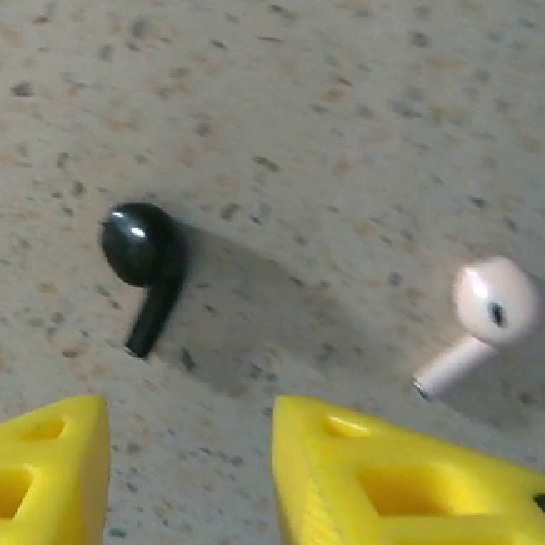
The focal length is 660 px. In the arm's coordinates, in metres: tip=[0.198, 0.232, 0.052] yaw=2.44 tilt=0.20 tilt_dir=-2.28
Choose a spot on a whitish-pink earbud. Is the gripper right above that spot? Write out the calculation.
Whitish-pink earbud: pixel (477, 315)
Where the gripper would land: (187, 302)
Offset right in the picture: about 0.055 m
Offset up in the picture: about 0.002 m
Picture right, in the arm's axes = (cos(yaw), sin(yaw)) = (cos(2.44), sin(2.44)) = (-0.764, 0.645)
Picture up, in the arm's axes = (-sin(yaw), cos(yaw)) = (-0.645, -0.764)
Move = offset right * picture right + offset up * picture up = 0.055 * (-0.764, 0.645) + 0.002 * (-0.645, -0.764) = (-0.043, 0.034) m
Target = tip + move = (0.198, 0.232) + (-0.043, 0.034) = (0.155, 0.266) m
Length of the move = sqrt((-0.043)^2 + 0.034^2) = 0.055 m
Lined up (within 0.02 m)? 0.055 >= 0.02, so no
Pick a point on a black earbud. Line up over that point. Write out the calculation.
Black earbud: pixel (144, 259)
Where the gripper would land: (187, 302)
Offset right in the picture: about -0.008 m
Offset up in the picture: about 0.013 m
Picture right, in the arm's axes = (cos(yaw), sin(yaw)) = (cos(2.44), sin(2.44)) = (-0.764, 0.645)
Picture up, in the arm's axes = (-sin(yaw), cos(yaw)) = (-0.645, -0.764)
Move = offset right * picture right + offset up * picture up = -0.008 * (-0.764, 0.645) + 0.013 * (-0.645, -0.764) = (-0.002, -0.015) m
Target = tip + move = (0.198, 0.232) + (-0.002, -0.015) = (0.196, 0.217) m
Length of the move = sqrt((-0.002)^2 + (-0.015)^2) = 0.015 m
Lined up before the move (within 0.02 m)? 0.015 < 0.02, so yes
